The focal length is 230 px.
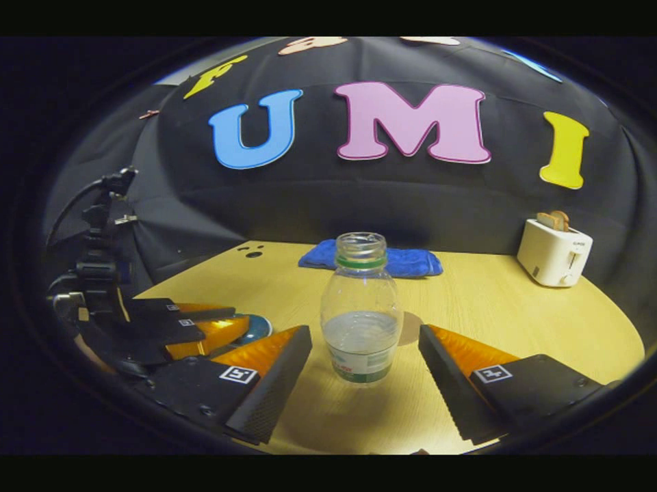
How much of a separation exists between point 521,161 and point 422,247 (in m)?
0.44

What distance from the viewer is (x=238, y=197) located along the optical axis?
2.286 ft

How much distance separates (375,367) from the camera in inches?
6.65

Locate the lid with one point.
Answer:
(260, 328)

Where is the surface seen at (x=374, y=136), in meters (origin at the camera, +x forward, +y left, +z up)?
(0.496, -0.107, 0.329)

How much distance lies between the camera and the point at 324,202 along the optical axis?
0.65 meters

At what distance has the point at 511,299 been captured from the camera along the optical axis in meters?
0.33

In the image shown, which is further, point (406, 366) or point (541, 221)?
point (541, 221)

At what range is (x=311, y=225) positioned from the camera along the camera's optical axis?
71.0 centimetres

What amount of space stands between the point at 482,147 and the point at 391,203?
32.3cm

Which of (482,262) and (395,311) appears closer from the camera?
(395,311)

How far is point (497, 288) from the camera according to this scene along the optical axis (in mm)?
377

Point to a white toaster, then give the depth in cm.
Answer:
(551, 258), 30.4 cm

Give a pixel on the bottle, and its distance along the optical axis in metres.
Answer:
(363, 318), 0.150 metres

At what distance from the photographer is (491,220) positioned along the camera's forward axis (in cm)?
50.8

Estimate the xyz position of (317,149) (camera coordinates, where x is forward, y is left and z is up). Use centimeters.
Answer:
(56.3, 4.2, 30.7)

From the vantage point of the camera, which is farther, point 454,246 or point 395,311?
point 454,246

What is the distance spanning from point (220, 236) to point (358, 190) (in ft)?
1.76

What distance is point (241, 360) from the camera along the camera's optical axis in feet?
0.31

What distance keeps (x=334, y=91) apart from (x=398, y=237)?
53.3 centimetres
